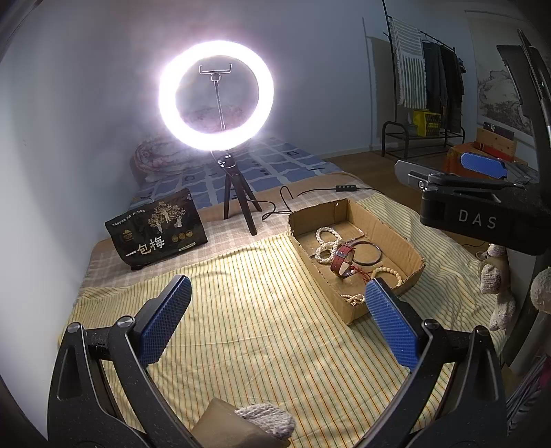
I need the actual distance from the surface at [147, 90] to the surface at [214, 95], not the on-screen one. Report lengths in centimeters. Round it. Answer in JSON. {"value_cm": 129}
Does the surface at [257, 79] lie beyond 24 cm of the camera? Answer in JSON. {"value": true}
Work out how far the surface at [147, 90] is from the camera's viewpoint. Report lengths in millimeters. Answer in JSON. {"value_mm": 1147}
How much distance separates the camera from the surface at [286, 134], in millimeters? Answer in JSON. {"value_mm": 1801}
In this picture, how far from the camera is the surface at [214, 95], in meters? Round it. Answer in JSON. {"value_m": 0.40}
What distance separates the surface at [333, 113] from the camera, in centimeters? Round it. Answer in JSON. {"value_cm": 183}
